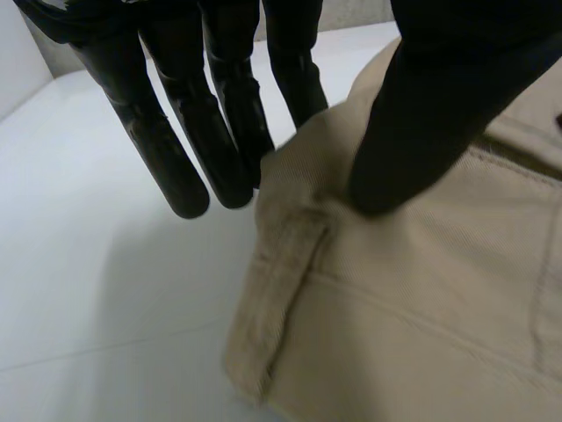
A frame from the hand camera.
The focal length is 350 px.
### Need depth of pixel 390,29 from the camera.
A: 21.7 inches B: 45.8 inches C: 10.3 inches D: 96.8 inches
A: 21.7 inches

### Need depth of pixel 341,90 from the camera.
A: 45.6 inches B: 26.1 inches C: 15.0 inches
C: 15.0 inches

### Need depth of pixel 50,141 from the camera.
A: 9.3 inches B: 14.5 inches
B: 14.5 inches

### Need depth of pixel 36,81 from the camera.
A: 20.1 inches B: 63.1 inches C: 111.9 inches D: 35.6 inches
A: 20.1 inches

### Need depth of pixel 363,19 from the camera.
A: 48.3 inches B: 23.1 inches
B: 23.1 inches

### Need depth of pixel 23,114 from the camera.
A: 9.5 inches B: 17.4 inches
B: 17.4 inches

